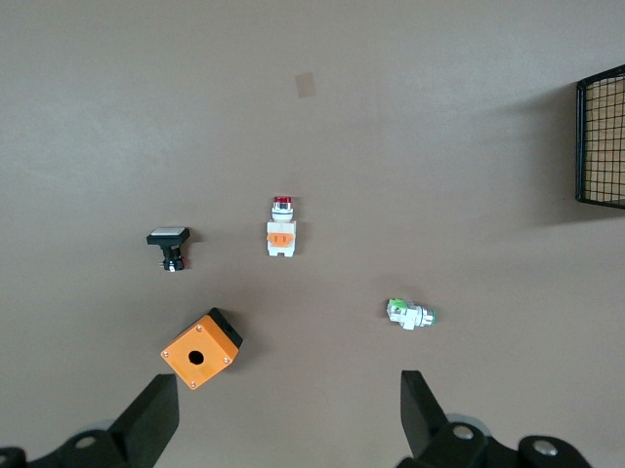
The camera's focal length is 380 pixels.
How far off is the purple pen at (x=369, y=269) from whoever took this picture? Not found.
So how far away from us is the point at (x=358, y=228) in this picture? 538 millimeters.
Where along the depth axis is the table at (x=288, y=429), counting from the camera? 612 millimeters.
how about the point at (x=519, y=244), is it farther than 1000 millimeters from the camera No.
